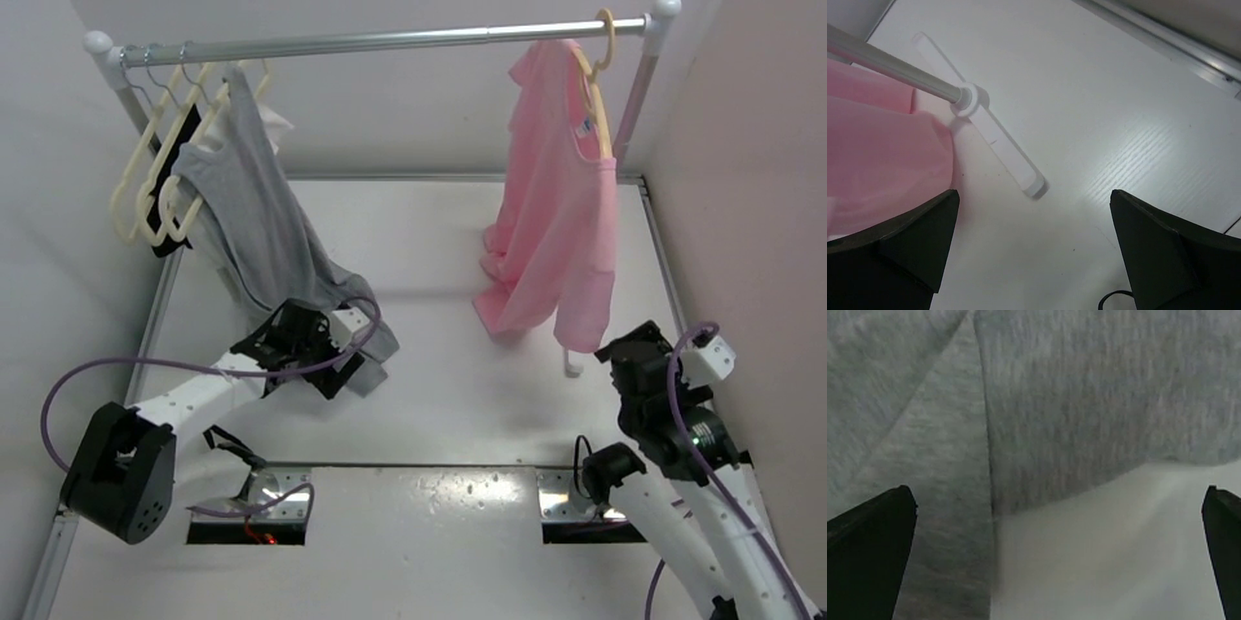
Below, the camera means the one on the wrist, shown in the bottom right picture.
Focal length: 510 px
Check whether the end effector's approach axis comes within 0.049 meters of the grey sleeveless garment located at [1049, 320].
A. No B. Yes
B
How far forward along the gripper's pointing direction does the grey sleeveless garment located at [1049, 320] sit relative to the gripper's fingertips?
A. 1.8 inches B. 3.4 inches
A
